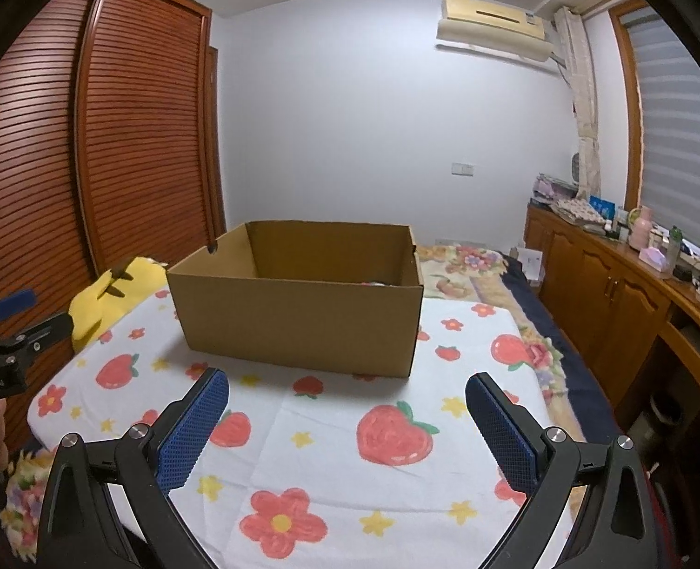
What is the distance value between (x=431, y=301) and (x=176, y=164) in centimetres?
115.4

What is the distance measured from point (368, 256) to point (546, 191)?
1.908 meters

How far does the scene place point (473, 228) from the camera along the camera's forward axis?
210.8cm

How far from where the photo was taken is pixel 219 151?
2.080 metres

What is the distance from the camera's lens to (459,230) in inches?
84.13

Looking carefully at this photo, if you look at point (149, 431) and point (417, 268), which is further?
point (417, 268)

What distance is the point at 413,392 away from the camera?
0.304m

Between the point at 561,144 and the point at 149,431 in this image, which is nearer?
the point at 149,431

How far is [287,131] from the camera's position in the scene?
1962 millimetres

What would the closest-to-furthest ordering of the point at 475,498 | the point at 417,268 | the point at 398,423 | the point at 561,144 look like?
the point at 475,498
the point at 398,423
the point at 417,268
the point at 561,144

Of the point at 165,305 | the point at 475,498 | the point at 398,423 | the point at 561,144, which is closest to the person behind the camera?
the point at 475,498

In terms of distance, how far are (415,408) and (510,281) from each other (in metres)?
1.109

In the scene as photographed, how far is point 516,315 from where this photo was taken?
0.903m

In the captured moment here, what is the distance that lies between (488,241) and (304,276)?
203.4 cm

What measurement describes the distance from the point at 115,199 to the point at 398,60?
1989 mm

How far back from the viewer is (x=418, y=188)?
2040mm

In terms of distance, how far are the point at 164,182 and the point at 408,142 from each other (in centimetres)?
164.6

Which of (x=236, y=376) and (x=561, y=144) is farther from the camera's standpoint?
(x=561, y=144)

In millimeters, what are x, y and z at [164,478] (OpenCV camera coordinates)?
(-50, 52, 51)

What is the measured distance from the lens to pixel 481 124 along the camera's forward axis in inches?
67.93

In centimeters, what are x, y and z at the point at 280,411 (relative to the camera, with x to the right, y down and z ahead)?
(-7.4, 13.5, 27.8)

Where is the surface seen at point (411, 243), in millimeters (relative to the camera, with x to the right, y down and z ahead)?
(87, -58, 394)

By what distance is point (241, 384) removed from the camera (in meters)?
0.309
